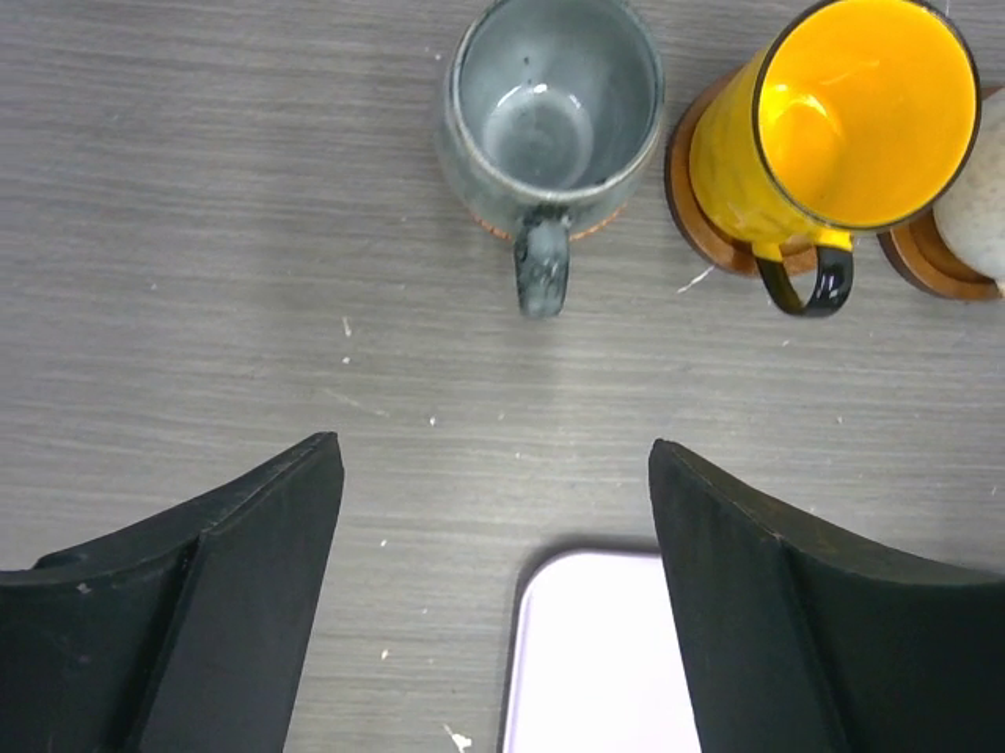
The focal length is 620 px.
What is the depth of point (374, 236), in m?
0.32
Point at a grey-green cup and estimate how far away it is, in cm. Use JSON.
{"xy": [550, 126], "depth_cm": 30.8}
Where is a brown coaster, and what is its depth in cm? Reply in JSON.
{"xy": [730, 254], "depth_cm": 31.4}
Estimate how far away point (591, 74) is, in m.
0.28
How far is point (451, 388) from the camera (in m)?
0.33
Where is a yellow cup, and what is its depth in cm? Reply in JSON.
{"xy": [842, 129], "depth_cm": 29.1}
